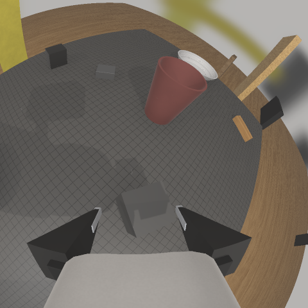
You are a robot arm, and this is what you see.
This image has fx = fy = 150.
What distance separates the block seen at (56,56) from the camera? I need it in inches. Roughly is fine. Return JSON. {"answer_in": 8}
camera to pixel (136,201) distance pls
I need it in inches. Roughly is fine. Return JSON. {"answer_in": 5}
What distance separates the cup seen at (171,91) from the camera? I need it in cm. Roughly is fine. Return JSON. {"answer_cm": 17}
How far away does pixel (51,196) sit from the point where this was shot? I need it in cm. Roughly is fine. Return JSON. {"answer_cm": 14}
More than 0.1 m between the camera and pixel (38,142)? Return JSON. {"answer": true}
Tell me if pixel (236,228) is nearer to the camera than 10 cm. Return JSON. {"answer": false}
